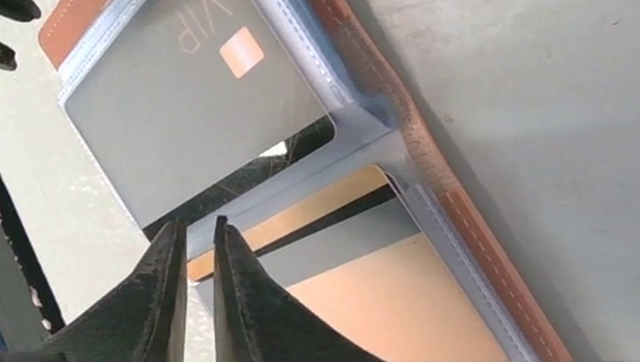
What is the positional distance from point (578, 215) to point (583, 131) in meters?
0.02

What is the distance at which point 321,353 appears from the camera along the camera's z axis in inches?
3.07

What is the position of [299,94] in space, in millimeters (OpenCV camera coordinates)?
(-5, -19, 142)

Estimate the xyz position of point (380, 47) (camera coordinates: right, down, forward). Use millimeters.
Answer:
(12, -29, 141)

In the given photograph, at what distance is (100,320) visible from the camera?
0.281 ft

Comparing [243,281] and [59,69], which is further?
[59,69]

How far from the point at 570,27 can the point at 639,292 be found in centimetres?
5.4

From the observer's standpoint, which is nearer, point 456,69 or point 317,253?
point 456,69

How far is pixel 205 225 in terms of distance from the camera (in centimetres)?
17.8

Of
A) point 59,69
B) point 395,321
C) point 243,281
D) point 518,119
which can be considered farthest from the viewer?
point 59,69

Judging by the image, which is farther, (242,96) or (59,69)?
(59,69)

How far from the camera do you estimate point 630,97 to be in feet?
0.40

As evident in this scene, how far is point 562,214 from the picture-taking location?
0.452 ft

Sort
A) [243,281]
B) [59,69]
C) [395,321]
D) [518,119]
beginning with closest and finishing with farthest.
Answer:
[243,281] → [518,119] → [395,321] → [59,69]

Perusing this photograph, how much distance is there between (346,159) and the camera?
5.76 inches

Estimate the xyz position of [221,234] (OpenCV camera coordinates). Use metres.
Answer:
(-0.021, 0.011, 0.131)

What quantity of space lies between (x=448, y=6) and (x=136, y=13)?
0.251 ft

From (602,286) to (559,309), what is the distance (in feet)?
0.04

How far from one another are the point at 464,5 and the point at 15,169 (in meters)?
0.20

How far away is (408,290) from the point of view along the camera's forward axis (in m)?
0.15

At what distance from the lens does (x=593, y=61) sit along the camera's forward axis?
122 mm

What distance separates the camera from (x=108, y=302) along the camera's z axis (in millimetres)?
92

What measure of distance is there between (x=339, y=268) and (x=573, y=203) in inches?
2.16
